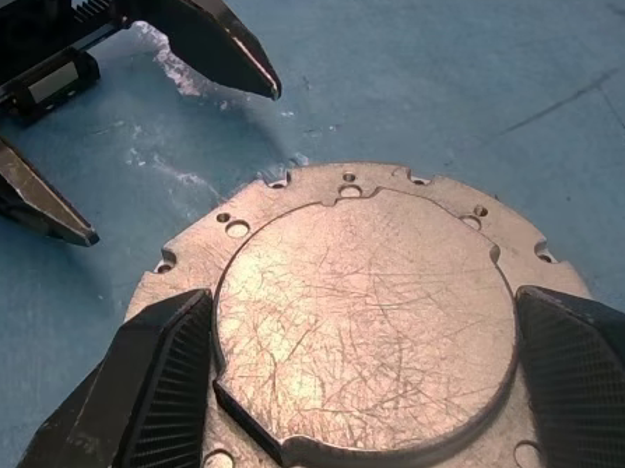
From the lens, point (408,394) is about 91mm away.
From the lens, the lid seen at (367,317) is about 102mm away.
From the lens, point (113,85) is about 203mm away.
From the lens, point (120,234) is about 163mm away.
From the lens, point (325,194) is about 128mm away.
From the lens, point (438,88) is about 203mm away.
